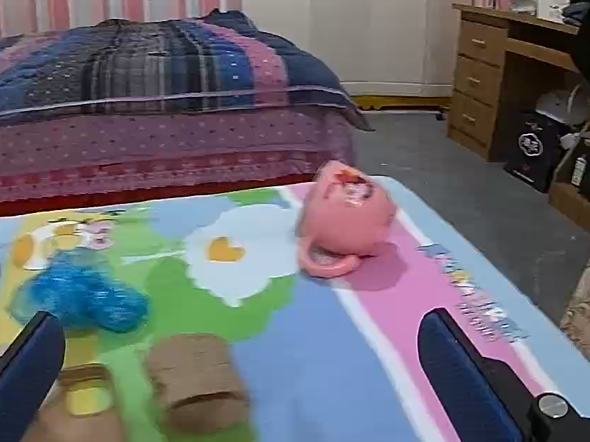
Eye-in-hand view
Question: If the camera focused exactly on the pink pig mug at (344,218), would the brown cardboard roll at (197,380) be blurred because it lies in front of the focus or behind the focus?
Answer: in front of the focus

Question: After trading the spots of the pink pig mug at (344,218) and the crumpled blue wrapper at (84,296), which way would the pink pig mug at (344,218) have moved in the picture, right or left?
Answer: left

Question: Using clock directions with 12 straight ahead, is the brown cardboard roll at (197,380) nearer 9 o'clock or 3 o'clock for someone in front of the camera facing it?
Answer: 3 o'clock

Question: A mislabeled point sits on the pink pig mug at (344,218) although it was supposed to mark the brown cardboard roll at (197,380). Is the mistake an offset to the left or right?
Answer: right

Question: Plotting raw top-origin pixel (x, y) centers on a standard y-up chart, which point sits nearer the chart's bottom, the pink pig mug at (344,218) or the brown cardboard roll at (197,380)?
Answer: the pink pig mug

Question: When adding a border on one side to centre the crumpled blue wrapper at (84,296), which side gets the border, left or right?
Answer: left

